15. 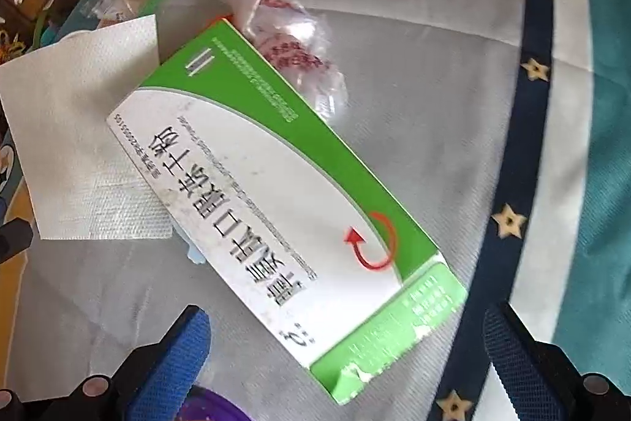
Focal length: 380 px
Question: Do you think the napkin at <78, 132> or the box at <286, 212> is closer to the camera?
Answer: The box

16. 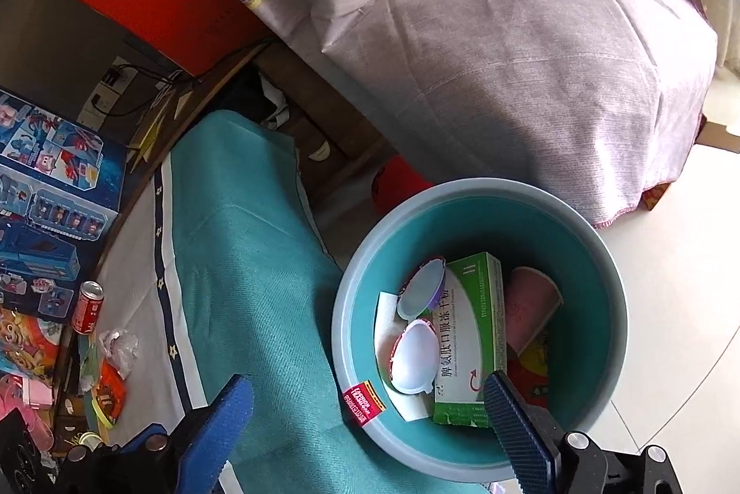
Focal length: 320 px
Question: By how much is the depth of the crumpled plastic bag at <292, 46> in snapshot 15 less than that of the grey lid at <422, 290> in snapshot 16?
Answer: 12.6 cm

